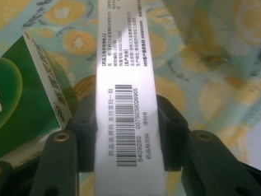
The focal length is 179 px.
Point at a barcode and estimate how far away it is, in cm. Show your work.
Position in the image: (124, 100)
Edges: (122, 84), (127, 166)
Size in pixels = √((127 - 122)² + (166 - 84)²) = 82 px
Actual size ≈ 3.6 cm
Distance from the camera = focal length · actual size / size in pixels = 179 · 3.6 / 82 = 7.9 cm
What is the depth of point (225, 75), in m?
0.268
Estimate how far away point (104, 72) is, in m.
0.088
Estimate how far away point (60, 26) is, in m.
0.265
